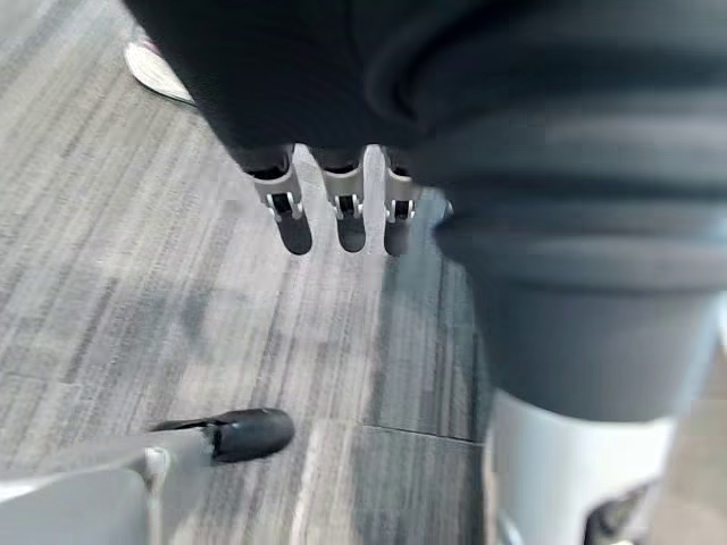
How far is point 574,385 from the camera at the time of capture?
0.08m

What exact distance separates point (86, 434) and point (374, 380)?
0.38 meters

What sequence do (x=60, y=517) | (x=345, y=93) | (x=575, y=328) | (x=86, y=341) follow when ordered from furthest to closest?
(x=86, y=341), (x=60, y=517), (x=575, y=328), (x=345, y=93)

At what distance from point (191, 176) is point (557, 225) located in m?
0.61

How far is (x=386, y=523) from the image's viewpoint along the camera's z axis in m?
0.52

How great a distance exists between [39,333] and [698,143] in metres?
0.61

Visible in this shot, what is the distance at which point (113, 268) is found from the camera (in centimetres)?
48.3

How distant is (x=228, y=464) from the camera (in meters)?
0.47

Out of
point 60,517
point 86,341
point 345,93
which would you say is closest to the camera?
point 345,93

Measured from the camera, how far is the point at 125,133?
534 mm

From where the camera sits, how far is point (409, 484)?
546 mm

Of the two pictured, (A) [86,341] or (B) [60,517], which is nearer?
(B) [60,517]

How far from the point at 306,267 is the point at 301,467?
0.30m

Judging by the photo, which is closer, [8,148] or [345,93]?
[345,93]

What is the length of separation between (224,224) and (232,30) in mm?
539

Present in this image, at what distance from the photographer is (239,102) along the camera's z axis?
6.0cm

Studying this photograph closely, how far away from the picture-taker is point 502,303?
83 millimetres

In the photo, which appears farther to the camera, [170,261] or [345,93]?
[170,261]

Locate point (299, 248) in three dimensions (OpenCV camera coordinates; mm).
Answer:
(-40, -19, 181)

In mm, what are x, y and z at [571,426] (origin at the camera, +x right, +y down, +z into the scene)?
(50, 36, 88)

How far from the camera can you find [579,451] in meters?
0.09

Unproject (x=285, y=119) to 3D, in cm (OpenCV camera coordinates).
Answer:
(-1.6, -3.0, 6.4)

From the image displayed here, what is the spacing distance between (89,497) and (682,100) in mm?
286
